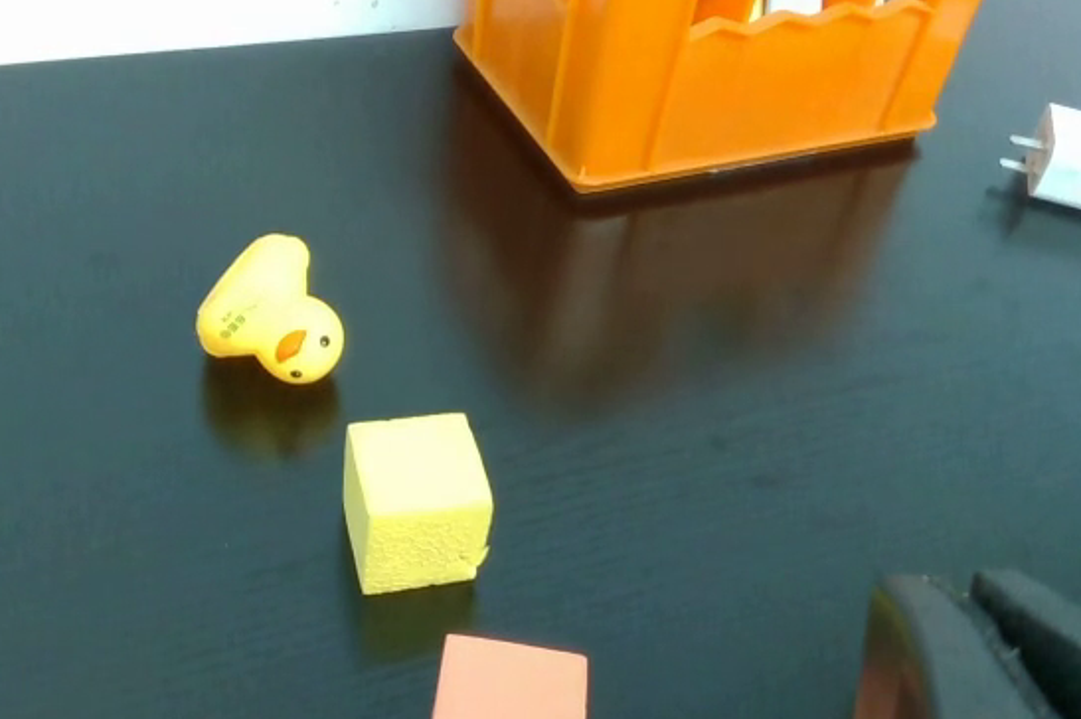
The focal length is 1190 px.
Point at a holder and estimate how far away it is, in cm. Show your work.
Location: (738, 70)
Opposite edges: (455, 32), (965, 32)
Apparent size = 965 - 455 = 510 px
Physical size: about 23.2 cm
Depth = focal length * physical size / apparent size = 1190 * 23.2 / 510 = 54.1 cm
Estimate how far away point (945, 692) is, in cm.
8.8
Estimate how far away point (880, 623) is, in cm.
10.7
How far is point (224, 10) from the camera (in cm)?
55.5
